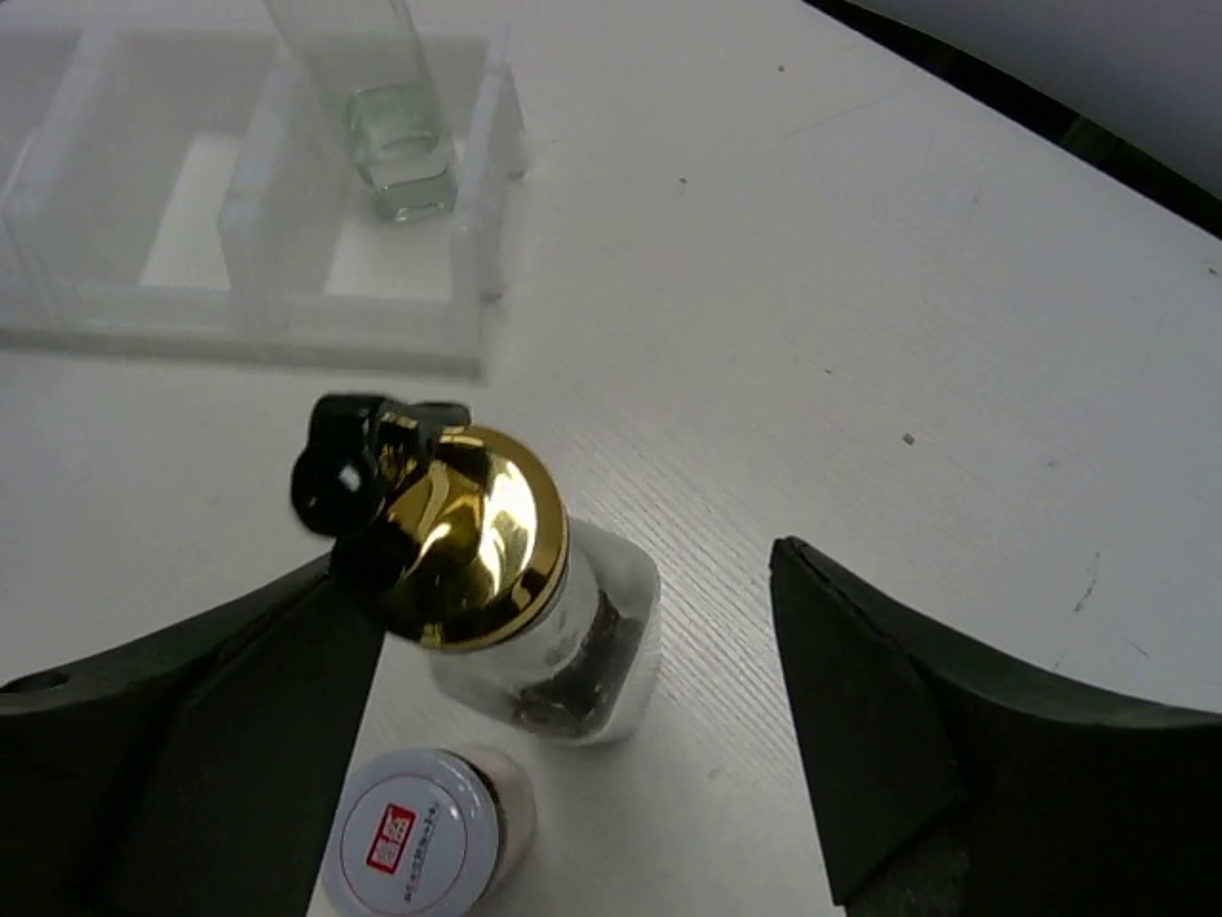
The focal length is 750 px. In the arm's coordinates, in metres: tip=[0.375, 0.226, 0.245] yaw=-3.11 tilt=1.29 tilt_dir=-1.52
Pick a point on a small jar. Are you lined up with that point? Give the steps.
Small jar: at (527, 602)
Going straight down, the gripper lands at: (580, 553)
Error right in the picture ~ -0.004 m
Error up in the picture ~ -0.018 m
Picture right, in the arm's axes = (cos(yaw), sin(yaw)) = (cos(-3.11), sin(-3.11)) = (-1.000, -0.032)
Picture up, in the arm's axes = (-sin(yaw), cos(yaw)) = (0.032, -1.000)
Move = error right * picture right + error up * picture up = -0.004 * (-1.000, -0.032) + (-0.018) * (0.032, -1.000) = (0.003, 0.018) m
New position = tip + move = (0.375, 0.226) + (0.003, 0.018) = (0.378, 0.244) m
Length of the move = sqrt(0.003**2 + 0.018**2) = 0.018 m
Lined up (within 0.02 m)? 0.018 < 0.02, so yes
